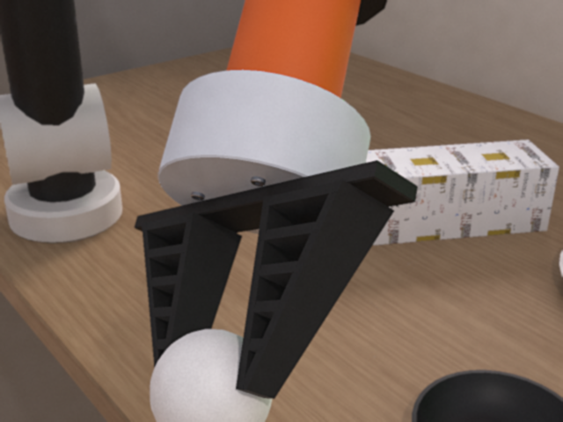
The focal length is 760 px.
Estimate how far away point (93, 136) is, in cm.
72.2
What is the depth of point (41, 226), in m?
0.734
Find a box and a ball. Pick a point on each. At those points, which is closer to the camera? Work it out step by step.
Box: pixel (470, 191), depth ≈ 73.0 cm
Ball: pixel (203, 381), depth ≈ 23.0 cm
Compare the depths: 23.0 < 73.0
Closer to the camera: ball
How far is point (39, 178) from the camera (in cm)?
73.2
